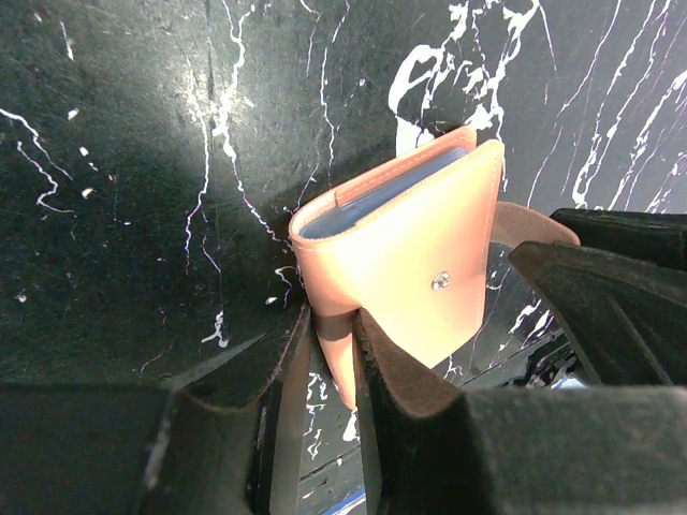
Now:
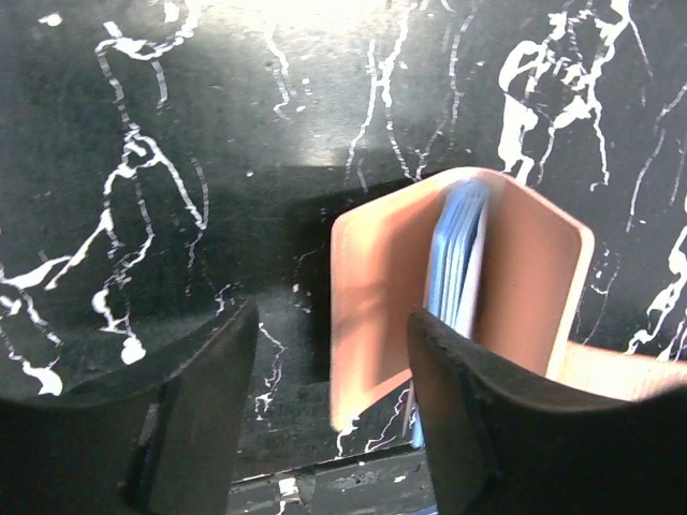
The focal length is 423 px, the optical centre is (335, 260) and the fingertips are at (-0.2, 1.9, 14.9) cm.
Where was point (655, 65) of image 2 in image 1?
[560, 58]
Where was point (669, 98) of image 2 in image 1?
[570, 92]
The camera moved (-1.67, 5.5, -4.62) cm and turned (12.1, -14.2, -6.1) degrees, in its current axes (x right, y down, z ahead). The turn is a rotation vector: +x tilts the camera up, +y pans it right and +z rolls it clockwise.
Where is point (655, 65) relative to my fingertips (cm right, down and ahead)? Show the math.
In image 1: (560, 58)
Lens distortion: small
Corrected for the turn = (560, 58) rotated by (-12.1, 14.2, 6.1) degrees = (712, 165)
Parallax in y = 165 - 65 = 100 px
Pixels from centre = 165 - 260 = -95 px
Depth = (focal length * move down - pixels from centre * move ahead) / parallax = (423 * 5.5 - (-95) * (-4.62)) / 100 = (2326.5 - 438.9) / 100 = 1887.6 / 100 = 18.9 cm
Right of the camera ~ 14.5 cm
Down from the camera ~ -8.8 cm
From the fingertips = (right, down, depth) - fingertips = (14.5, -8.8, 18.9) - (-0.2, 1.9, 14.9) = (14.7, -10.7, 4.0) cm
Between the fingers? no
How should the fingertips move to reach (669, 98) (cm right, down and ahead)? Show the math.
In image 1: (570, 92)
Lens distortion: small
Corrected for the turn = (570, 92) rotated by (-12.1, 14.2, 6.1) degrees = (727, 201)
Parallax in y = 201 - 98 = 103 px
Pixels from centre = 201 - 260 = -59 px
Depth = (focal length * move down - pixels from centre * move ahead) / parallax = (423 * 5.5 - (-59) * (-4.62)) / 103 = (2326.5 - 272.58) / 103 = 2053.92 / 103 = 19.9 cm
Right of the camera ~ 15.9 cm
Down from the camera ~ -7.8 cm
From the fingertips = (right, down, depth) - fingertips = (15.9, -7.8, 19.9) - (-0.2, 1.9, 14.9) = (16.1, -9.7, 5.0) cm
Between the fingers? no
